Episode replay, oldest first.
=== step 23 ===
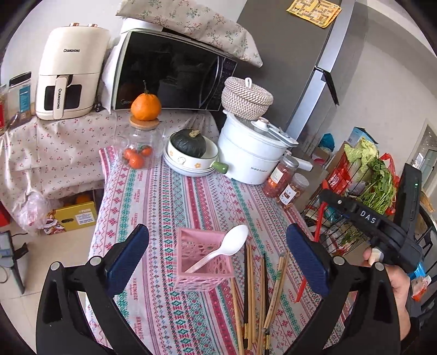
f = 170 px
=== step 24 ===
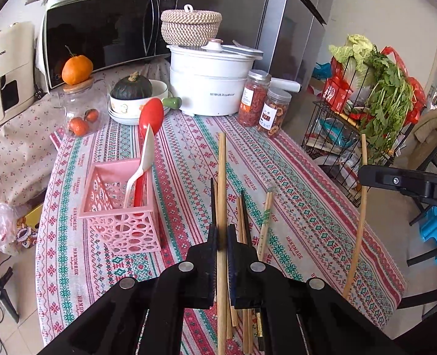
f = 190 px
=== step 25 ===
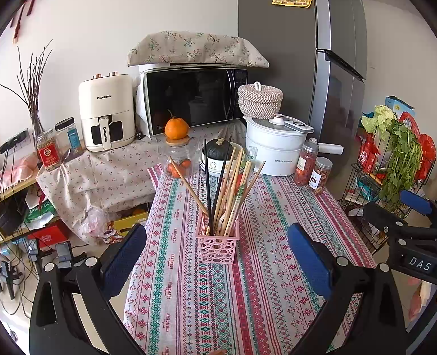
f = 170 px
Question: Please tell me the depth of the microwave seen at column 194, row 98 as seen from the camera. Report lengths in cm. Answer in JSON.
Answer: {"value_cm": 63}

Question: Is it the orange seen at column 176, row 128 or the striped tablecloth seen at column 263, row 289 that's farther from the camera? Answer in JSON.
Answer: {"value": "orange"}

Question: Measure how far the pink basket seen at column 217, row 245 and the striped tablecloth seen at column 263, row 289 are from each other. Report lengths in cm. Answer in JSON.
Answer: {"value_cm": 14}

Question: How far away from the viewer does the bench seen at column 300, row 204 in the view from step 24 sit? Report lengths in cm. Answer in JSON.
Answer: {"value_cm": 32}

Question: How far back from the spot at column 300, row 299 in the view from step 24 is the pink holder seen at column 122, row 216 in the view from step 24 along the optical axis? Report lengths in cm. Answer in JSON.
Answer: {"value_cm": 10}

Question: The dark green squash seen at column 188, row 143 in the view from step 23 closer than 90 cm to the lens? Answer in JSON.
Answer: {"value": true}

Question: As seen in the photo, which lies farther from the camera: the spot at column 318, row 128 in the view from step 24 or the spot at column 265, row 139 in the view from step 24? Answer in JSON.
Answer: {"value": "spot at column 318, row 128 in the view from step 24"}

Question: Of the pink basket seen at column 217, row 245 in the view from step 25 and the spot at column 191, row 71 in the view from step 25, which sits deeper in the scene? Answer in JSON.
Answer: {"value": "spot at column 191, row 71 in the view from step 25"}

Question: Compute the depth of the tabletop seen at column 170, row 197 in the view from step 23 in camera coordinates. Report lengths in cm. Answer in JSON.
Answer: {"value_cm": 40}

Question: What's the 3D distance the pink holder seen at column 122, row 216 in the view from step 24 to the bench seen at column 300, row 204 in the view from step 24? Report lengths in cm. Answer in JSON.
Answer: {"value_cm": 28}

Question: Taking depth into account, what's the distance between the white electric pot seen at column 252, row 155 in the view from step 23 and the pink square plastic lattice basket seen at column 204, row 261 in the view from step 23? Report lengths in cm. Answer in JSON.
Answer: {"value_cm": 33}

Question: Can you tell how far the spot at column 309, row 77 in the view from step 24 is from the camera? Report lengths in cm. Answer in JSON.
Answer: {"value_cm": 113}

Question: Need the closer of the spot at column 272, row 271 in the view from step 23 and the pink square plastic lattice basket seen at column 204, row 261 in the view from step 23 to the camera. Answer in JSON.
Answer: {"value": "pink square plastic lattice basket seen at column 204, row 261 in the view from step 23"}

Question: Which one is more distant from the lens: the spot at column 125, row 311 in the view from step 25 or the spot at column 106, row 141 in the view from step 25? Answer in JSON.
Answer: {"value": "spot at column 106, row 141 in the view from step 25"}

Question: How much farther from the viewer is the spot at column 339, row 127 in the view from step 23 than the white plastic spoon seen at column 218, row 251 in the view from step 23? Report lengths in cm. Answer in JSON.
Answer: {"value_cm": 196}

